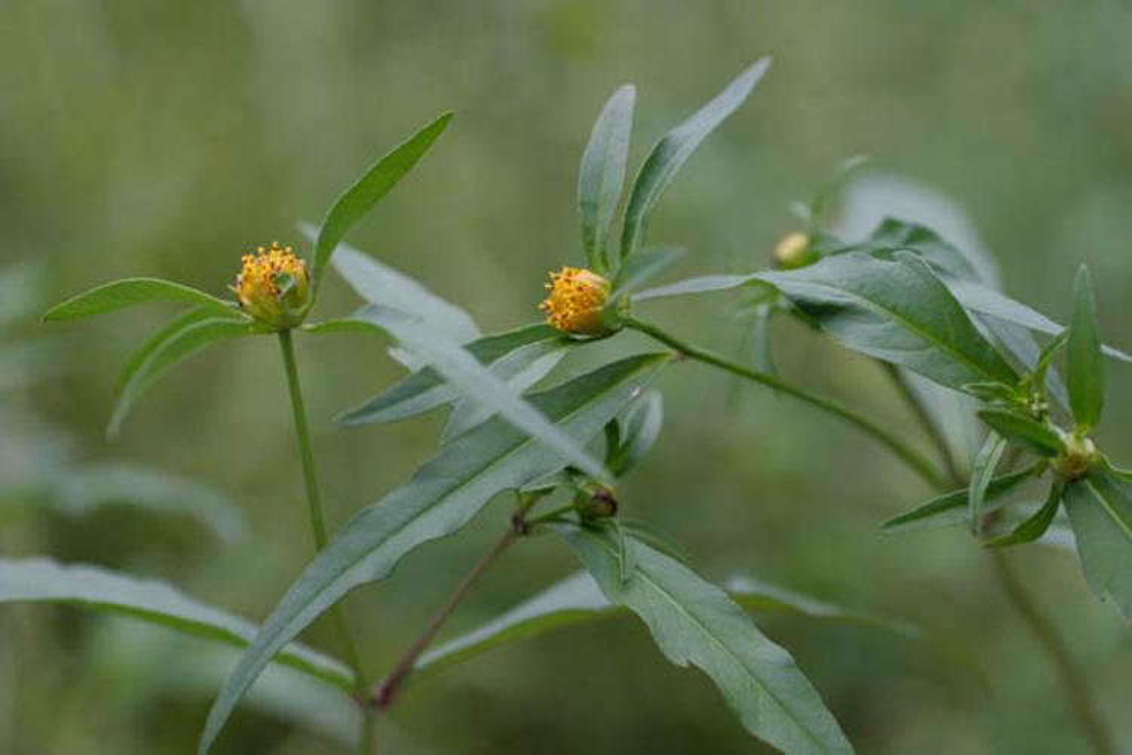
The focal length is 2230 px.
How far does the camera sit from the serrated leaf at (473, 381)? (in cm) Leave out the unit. 30.4
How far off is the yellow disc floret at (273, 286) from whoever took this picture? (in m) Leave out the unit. 0.349
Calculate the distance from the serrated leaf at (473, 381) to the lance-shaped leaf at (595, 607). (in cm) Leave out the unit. 9.3
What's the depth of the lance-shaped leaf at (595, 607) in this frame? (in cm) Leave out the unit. 38.7
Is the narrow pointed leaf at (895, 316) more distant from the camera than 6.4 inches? Yes
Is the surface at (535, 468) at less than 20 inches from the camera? Yes
